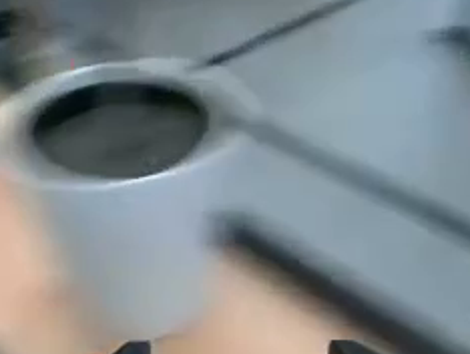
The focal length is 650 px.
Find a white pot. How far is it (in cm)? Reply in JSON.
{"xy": [127, 224], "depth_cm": 32.7}
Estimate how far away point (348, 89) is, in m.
2.313
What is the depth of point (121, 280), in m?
0.363
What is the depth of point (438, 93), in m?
2.246
